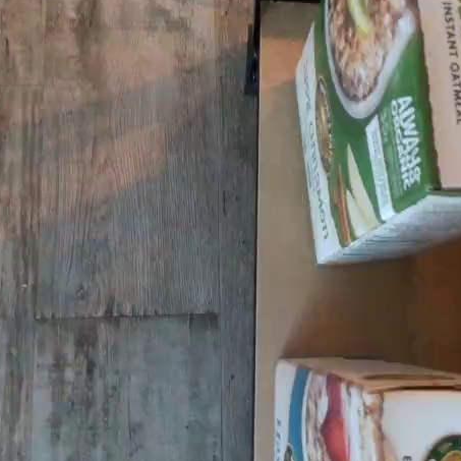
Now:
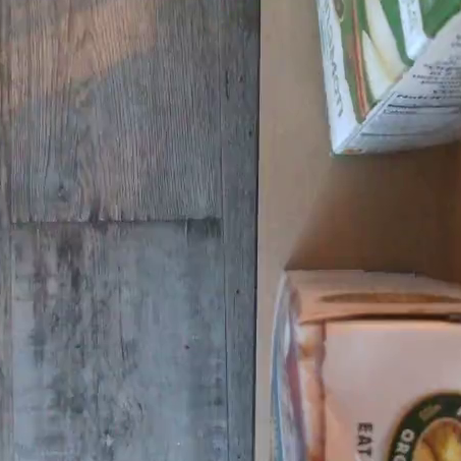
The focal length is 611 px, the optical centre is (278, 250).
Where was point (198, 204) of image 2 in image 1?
[199, 300]
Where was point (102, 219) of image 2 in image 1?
[115, 314]
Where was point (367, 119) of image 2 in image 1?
[349, 246]
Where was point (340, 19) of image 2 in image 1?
[327, 174]
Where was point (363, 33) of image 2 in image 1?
[347, 190]
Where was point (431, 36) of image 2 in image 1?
[398, 212]
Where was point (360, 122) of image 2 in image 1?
[343, 247]
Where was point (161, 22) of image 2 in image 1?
[170, 152]
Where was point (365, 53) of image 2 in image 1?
[348, 204]
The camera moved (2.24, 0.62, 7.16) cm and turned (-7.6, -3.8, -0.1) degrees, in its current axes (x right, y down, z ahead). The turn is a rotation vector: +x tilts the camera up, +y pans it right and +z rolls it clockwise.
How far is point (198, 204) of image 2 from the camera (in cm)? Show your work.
In image 1: (199, 300)
Lens distortion: small
Without the rotation = (199, 300) rotated by (7.6, 3.8, 0.1) degrees = (240, 219)
Disparity in x = 240 - 198 = 42 px
Pixels from centre = 240 - 278 = -38 px
Depth = (focal length × move right - pixels from centre × move ahead) / disparity = (611 × 2.24 - (-38) × 7.16) / 42 = (1368.64 - (-272.08)) / 42 = 1640.72 / 42 = 39.1 cm
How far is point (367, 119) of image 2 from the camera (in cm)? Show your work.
In image 1: (349, 246)
Lens distortion: small
Without the rotation = (349, 246) rotated by (7.6, 3.8, 0.1) degrees = (391, 164)
Disparity in y = 164 - 119 = 45 px
Pixels from centre = 164 - 250 = -86 px
Depth = (focal length × move down - pixels from centre × move ahead) / disparity = (611 × 0.62 - (-86) × 7.16) / 45 = (378.82 - (-615.76)) / 45 = 994.58 / 45 = 22.1 cm
